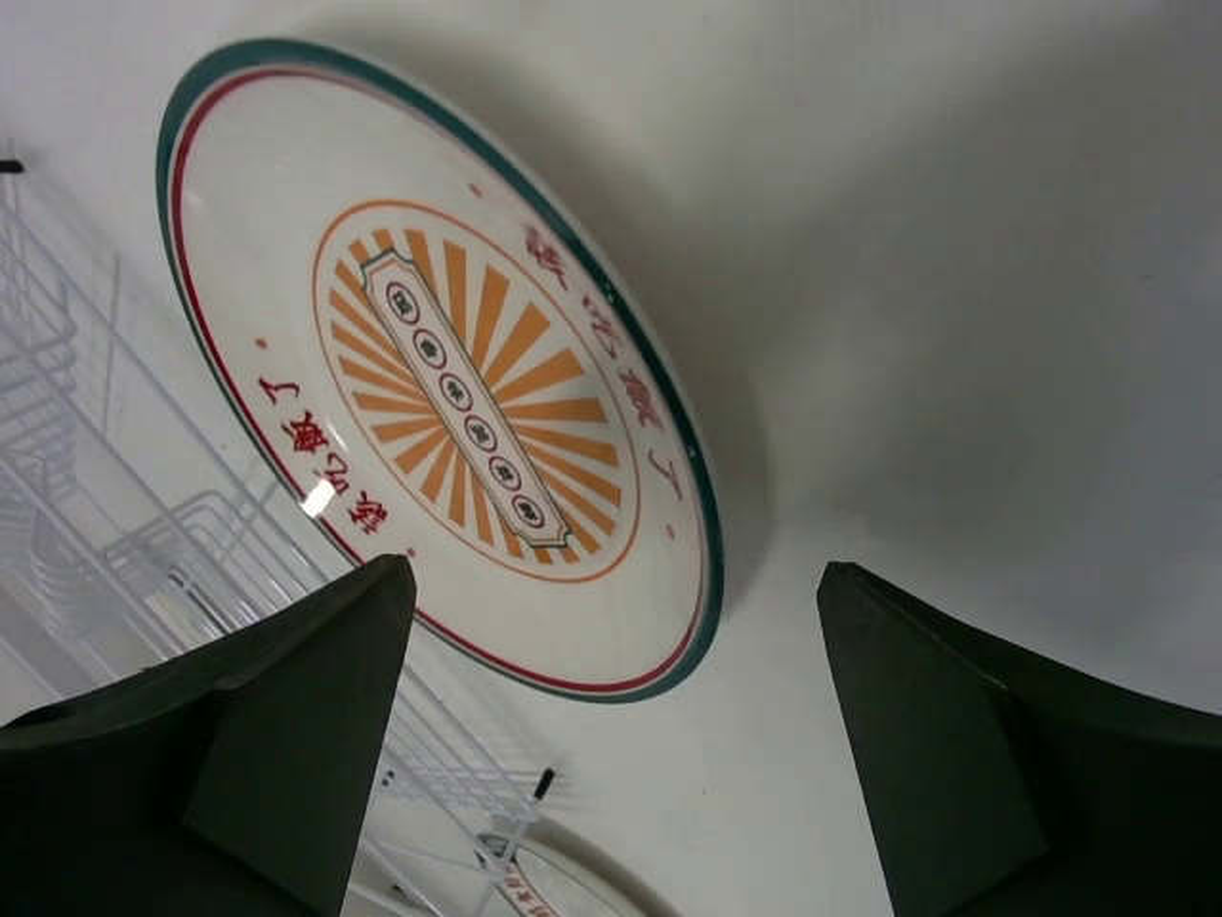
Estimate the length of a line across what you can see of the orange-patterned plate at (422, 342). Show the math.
Actual size ≈ 18.6 cm
Edges: (203, 60), (679, 679)
Size in the image = √((679 - 203)² + (679 - 60)²) = 781 px
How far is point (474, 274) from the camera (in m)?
0.183
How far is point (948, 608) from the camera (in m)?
0.162
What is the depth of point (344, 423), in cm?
26.7
